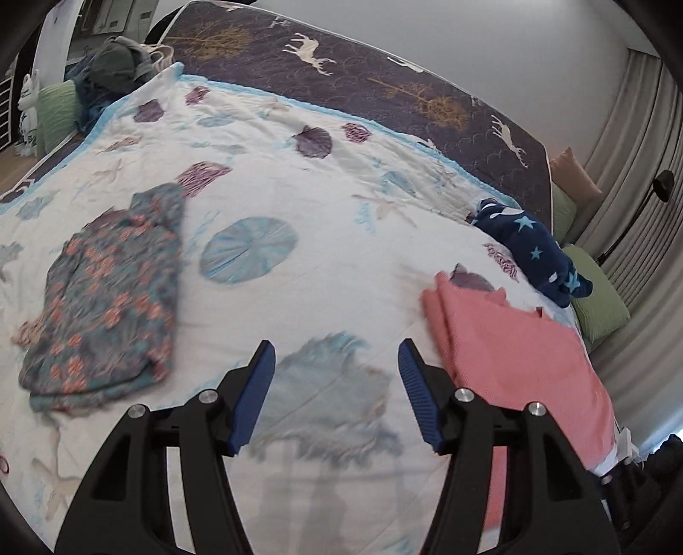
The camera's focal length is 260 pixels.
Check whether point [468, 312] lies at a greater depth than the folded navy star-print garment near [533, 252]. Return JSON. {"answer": false}
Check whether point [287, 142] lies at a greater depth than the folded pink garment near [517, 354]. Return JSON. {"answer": true}
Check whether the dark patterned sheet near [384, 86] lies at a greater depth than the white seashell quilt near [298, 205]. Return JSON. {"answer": true}
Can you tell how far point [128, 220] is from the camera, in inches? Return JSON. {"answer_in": 11.2}
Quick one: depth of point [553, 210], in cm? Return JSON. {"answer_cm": 95.5}
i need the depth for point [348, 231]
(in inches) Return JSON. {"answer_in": 12.5}
